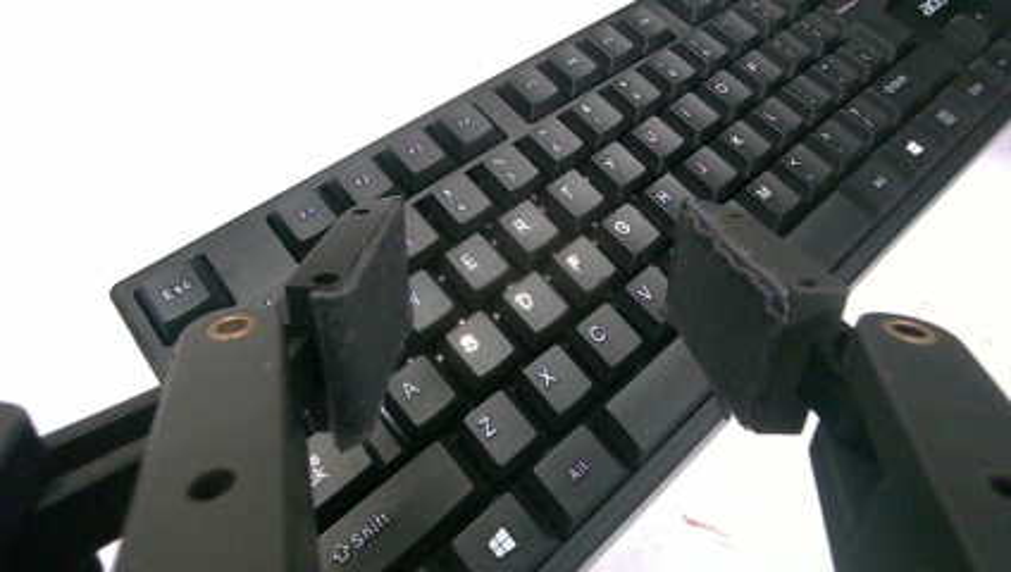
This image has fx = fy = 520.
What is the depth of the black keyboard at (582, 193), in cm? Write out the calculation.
Real size: about 12.9 cm
Opposite edges: (513, 67), (712, 428)
Apparent size = sqrt((712 - 513)^2 + (428 - 67)^2) = 412 px
Distance from the camera = focal length * real size / apparent size = 520 * 12.9 / 412 = 16.3 cm
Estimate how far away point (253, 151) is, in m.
0.178
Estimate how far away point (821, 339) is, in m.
0.074
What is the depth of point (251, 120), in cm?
18.4
